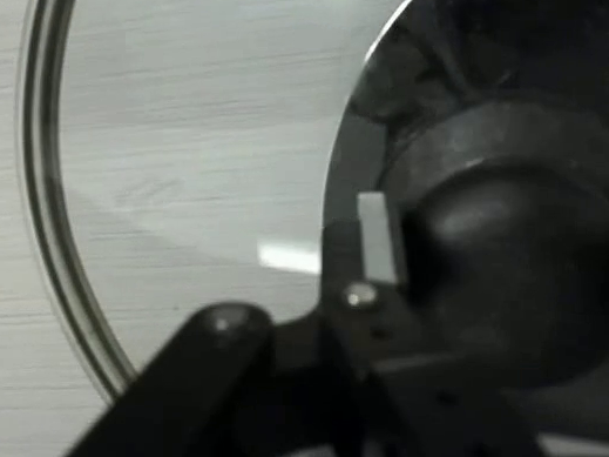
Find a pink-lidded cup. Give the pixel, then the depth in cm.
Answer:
I can't answer that: there isn't a pink-lidded cup in the photo.
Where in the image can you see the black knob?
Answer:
column 521, row 281
